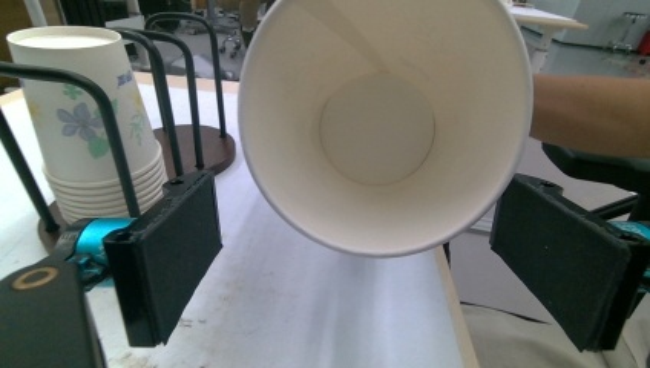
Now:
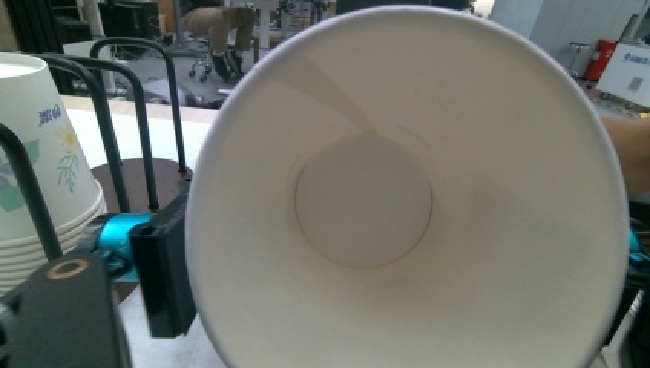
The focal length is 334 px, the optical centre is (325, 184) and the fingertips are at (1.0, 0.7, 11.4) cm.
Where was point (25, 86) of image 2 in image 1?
[105, 54]
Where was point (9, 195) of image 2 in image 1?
[96, 144]
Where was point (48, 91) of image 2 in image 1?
[122, 59]
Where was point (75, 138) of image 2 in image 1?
[142, 101]
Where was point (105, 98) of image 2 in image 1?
[162, 66]
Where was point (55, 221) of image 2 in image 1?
[131, 168]
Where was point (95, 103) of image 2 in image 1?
[154, 70]
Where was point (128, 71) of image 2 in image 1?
[180, 41]
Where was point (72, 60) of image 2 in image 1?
[138, 32]
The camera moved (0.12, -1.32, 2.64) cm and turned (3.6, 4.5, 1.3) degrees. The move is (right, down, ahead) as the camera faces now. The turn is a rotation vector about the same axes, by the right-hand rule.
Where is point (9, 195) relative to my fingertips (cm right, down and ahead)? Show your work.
In image 1: (96, 144)
Lens distortion: small
With the camera's turn undone = (96, 144) rotated by (-3.6, -4.5, -1.3) degrees = (56, 169)
Shift in x = 56 - 9 = 47 px
Pixels from centre = 56 - 325 = -269 px
Depth = (focal length · move right - pixels from centre · move ahead) / shift = (334 · 0.12 - (-269) · 2.64) / 47 = (40.08 - (-710.16)) / 47 = 750.24 / 47 = 16.0 cm
Right of the camera ≈ -15.3 cm
Down from the camera ≈ 0.5 cm
From the fingertips = (right, down, depth) - fingertips = (-15.3, 0.5, 16.0) - (1.0, 0.7, 11.4) = (-16.3, -0.2, 4.6) cm
Would the fingertips close on that exact spot? no
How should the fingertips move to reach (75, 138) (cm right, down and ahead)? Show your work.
In image 1: (142, 101)
Lens distortion: small
With the camera's turn undone = (142, 101) rotated by (-3.6, -4.5, -1.3) degrees = (107, 124)
Shift in x = 107 - 75 = 32 px
Pixels from centre = 107 - 325 = -218 px
Depth = (focal length · move right - pixels from centre · move ahead) / shift = (334 · 0.12 - (-218) · 2.64) / 32 = (40.08 - (-575.52)) / 32 = 615.6 / 32 = 19.2 cm
Right of the camera = (x - centre x) · depth / focal length = (75 - 325) · 19.2 / 334 = -14.4 cm
Down from the camera = (y - centre y) · depth / focal length = (138 - 184) · 19.2 / 334 = -2.6 cm
From the fingertips = (right, down, depth) - fingertips = (-14.4, -2.6, 19.2) - (1.0, 0.7, 11.4) = (-15.4, -3.3, 7.8) cm
Would the fingertips close on that exact spot? no
